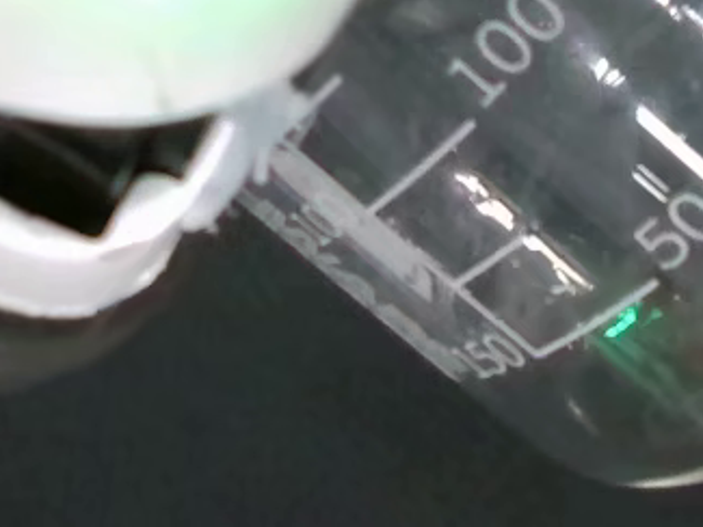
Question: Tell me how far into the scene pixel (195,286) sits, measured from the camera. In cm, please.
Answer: 25.6 centimetres.

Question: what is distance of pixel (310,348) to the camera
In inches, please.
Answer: 10.3 inches.

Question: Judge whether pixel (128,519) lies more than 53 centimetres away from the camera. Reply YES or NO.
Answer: NO.

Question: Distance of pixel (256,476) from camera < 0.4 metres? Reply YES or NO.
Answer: YES.

